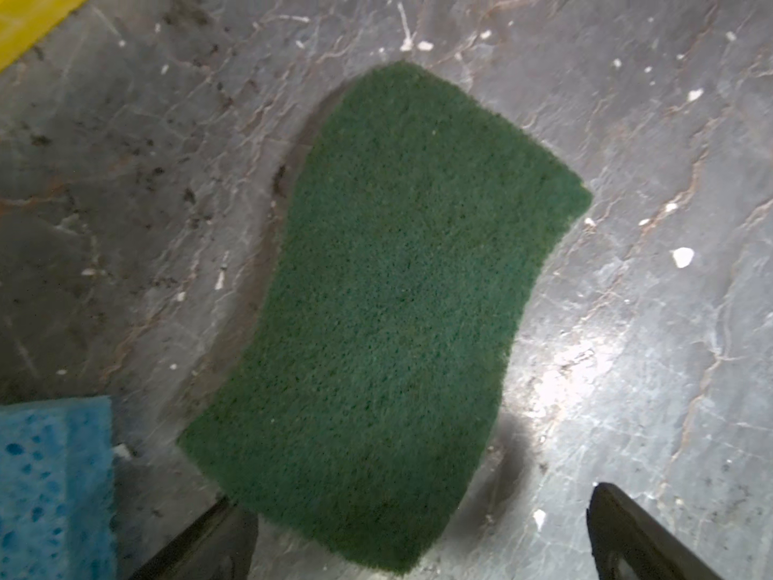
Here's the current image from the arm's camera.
Is the floor wavy sponge positioned to the left or right of the gripper in this frame?
Left.

Advance the TCP 0.08 m along its approach direction: would it remain short of the floor wavy sponge? Reply YES or NO.
NO.

